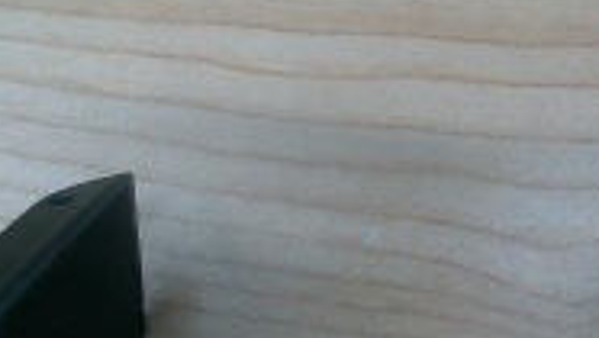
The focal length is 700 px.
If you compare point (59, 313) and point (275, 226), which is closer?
point (59, 313)

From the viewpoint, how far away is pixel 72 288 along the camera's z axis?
82 millimetres

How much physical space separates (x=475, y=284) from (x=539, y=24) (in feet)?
0.19

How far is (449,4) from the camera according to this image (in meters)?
0.15

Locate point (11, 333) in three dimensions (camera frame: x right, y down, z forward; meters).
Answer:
(-0.028, 0.016, 0.069)

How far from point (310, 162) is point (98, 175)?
0.04m

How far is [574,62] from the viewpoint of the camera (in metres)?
0.14

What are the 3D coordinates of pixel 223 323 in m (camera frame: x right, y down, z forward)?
(-0.014, 0.029, 0.134)

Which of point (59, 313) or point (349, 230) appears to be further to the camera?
point (349, 230)

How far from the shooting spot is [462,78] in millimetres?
144

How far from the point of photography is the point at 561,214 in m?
0.13

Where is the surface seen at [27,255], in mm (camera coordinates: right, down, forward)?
(-29, 9, 77)

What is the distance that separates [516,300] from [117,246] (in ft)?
0.25

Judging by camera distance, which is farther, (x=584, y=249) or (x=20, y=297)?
(x=584, y=249)

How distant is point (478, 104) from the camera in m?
0.14

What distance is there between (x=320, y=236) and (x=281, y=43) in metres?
0.04

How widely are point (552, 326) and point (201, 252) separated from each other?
69mm

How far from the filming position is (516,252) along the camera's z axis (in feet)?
0.44

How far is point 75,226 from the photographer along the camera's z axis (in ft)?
0.28

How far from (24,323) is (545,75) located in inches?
4.40

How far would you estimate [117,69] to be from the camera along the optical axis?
0.15m
